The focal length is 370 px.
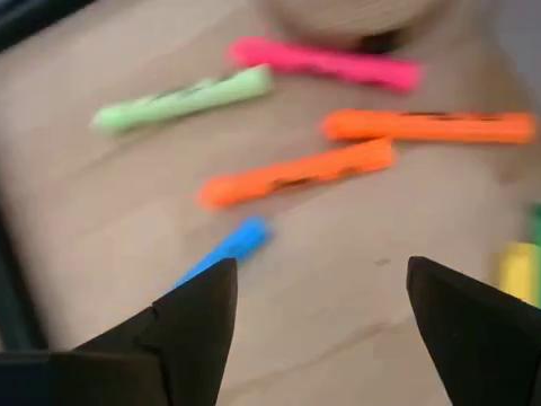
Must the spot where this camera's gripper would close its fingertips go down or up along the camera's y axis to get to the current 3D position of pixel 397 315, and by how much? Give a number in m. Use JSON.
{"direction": "down", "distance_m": 0.048}

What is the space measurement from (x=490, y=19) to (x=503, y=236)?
5.24 inches

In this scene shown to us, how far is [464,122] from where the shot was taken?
0.21 meters

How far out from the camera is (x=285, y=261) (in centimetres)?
23.3

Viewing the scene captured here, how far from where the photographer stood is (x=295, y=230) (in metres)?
0.23

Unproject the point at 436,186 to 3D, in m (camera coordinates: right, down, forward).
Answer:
(0.104, -0.010, 0.223)

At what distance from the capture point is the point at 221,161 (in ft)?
0.81

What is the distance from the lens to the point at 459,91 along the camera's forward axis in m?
0.23

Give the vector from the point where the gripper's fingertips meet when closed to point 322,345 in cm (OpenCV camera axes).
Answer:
(1.8, 6.8, 11.4)

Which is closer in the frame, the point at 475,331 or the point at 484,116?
the point at 475,331

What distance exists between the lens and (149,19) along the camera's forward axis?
10.45 inches

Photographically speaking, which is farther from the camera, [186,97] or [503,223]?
[186,97]

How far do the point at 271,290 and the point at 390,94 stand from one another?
0.485 feet

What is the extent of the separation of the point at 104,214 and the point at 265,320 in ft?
0.43

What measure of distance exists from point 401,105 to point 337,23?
0.07m

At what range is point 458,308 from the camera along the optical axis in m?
0.08

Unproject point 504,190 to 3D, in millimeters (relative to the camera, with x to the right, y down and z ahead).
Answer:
(143, -8, 216)

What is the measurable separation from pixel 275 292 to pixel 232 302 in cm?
13.5

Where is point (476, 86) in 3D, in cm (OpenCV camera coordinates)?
(13.1, -7.4, 22.6)

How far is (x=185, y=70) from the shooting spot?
257 millimetres

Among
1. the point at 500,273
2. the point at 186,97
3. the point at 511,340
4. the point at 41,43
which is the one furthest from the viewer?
the point at 41,43

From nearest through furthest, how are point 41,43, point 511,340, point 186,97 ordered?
point 511,340, point 186,97, point 41,43

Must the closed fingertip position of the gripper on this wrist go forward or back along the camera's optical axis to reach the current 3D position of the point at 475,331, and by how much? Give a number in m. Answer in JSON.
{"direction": "back", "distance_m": 0.036}

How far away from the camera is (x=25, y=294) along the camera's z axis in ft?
0.82

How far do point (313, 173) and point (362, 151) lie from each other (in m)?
0.03

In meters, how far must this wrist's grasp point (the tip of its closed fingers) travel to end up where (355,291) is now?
0.13

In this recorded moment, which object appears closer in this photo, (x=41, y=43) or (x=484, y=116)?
(x=484, y=116)
